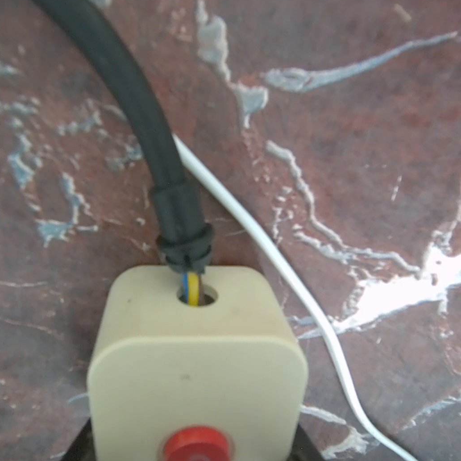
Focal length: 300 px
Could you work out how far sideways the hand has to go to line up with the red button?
right by 0.1 cm
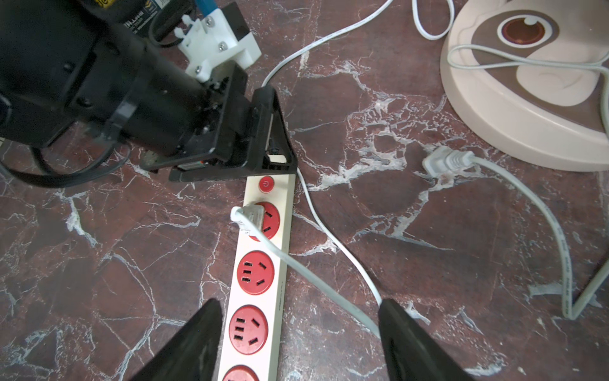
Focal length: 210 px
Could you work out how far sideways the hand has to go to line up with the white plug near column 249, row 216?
left by 4.8 cm
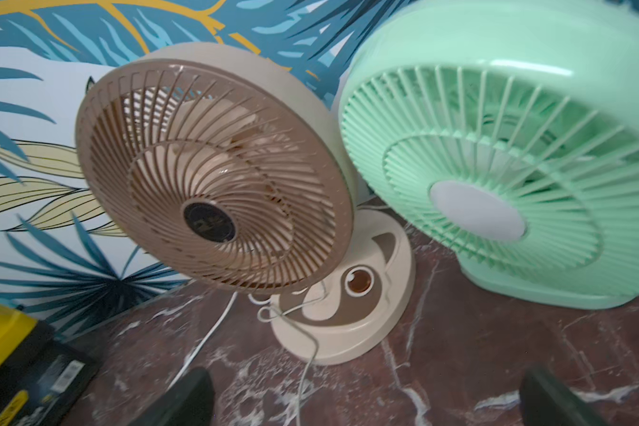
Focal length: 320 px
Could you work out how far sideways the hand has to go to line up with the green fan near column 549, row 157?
right by 7.7 cm
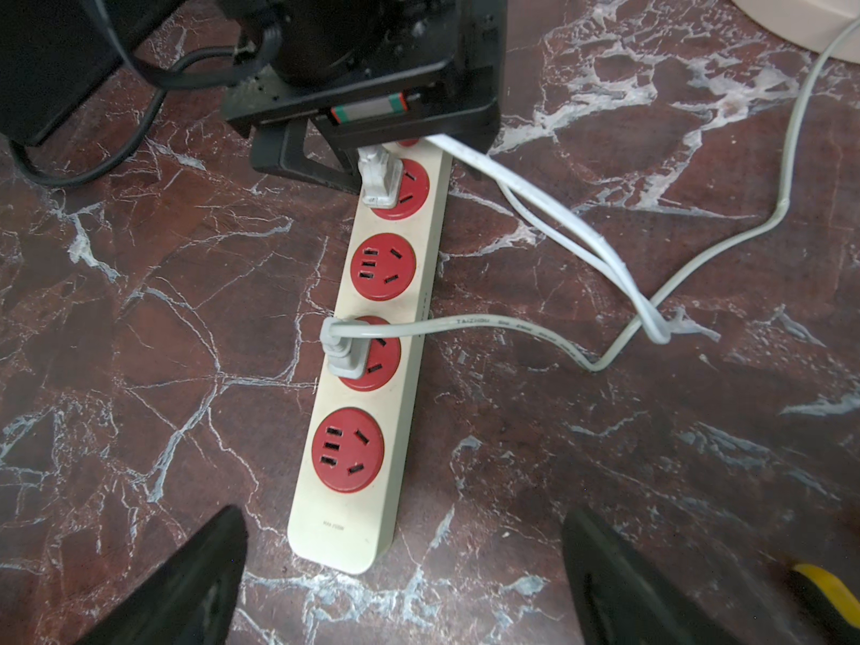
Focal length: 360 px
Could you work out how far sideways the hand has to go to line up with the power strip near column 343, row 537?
left by 2.9 cm
